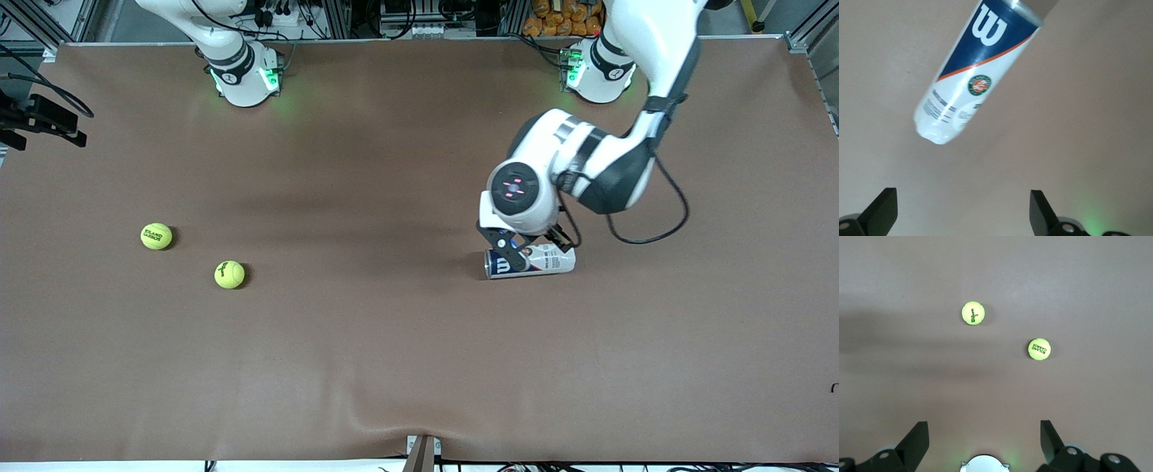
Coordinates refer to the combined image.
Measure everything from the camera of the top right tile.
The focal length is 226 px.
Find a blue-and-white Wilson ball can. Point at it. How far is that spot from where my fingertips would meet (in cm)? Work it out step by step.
Where the fingertips would meet: pixel (964, 202), depth ~ 16.4 cm
Blue-and-white Wilson ball can: pixel (971, 74), depth ~ 25.6 cm
Forward = object depth - fingertip depth = 25.6 - 16.4 = 9.2 cm
Right of the fingertips ~ 0.3 cm
Down from the fingertips ~ -11.1 cm
Total distance = sqrt(forward**2 + right**2 + down**2) = sqrt(9.2**2 + 0.3**2 + (-11.1)**2) = 14.4 cm
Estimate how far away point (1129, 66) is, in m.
0.31
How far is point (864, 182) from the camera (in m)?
0.50
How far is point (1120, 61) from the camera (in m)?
0.30
